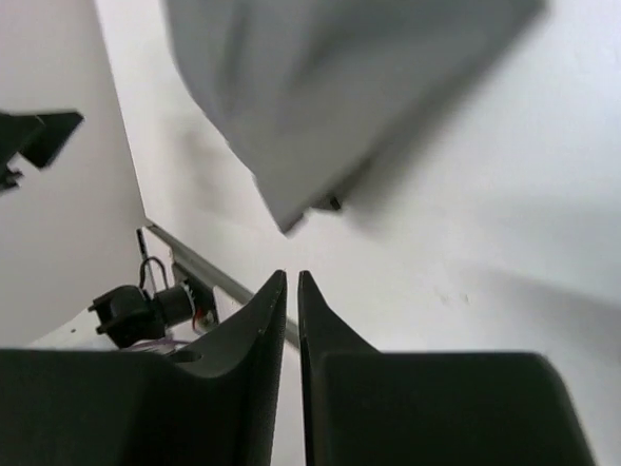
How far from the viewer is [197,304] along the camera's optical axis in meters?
0.680

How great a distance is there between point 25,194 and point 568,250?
917 mm

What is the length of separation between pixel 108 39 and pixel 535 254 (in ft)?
2.581

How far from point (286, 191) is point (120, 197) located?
74.8 cm

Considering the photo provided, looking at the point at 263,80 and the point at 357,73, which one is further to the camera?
the point at 263,80

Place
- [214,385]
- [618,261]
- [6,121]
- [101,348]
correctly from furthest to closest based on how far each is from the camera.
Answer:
[101,348] → [6,121] → [618,261] → [214,385]

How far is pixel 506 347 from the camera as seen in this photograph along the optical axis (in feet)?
0.714

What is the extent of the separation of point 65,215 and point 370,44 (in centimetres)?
84.2

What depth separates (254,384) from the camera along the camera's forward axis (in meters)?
0.060

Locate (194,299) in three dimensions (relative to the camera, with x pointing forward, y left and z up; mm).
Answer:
(681, 191, -110)

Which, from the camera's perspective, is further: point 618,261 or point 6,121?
point 6,121

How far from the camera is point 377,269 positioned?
0.966ft

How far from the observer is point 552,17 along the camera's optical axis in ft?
0.526

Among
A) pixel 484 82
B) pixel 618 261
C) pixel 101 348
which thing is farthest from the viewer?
pixel 101 348

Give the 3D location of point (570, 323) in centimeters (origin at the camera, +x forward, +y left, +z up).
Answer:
(19.1, -12.1, -4.2)

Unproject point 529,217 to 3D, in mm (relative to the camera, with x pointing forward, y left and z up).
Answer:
(192, -102, 7)

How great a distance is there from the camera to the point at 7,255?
808mm

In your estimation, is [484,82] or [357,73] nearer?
[484,82]

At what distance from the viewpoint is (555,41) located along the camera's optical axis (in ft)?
0.531

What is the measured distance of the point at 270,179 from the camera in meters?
0.281

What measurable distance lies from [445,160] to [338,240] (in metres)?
0.122

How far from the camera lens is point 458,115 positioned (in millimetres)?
207

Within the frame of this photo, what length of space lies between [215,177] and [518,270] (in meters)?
0.371
